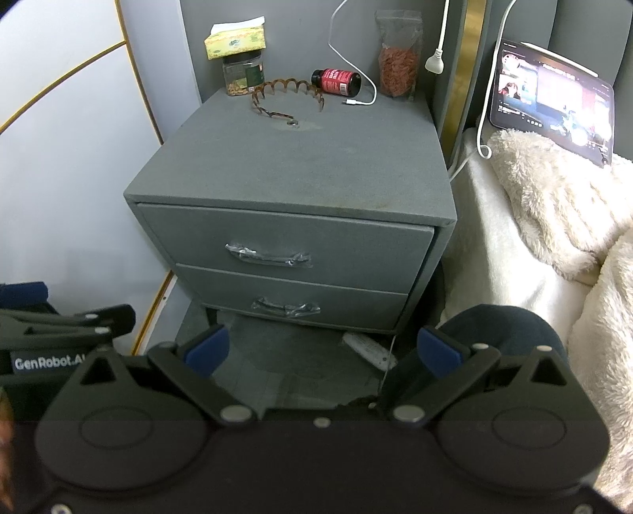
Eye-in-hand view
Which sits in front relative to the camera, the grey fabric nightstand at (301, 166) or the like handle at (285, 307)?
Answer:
The grey fabric nightstand.
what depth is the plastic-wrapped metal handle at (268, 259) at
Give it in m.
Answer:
0.430 m.
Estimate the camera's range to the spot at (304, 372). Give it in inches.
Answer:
27.0 in.
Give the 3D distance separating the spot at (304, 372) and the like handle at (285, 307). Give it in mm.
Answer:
222 mm.
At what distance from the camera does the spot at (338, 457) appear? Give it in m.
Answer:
0.043 m.
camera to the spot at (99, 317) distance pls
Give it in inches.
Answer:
4.9 in.
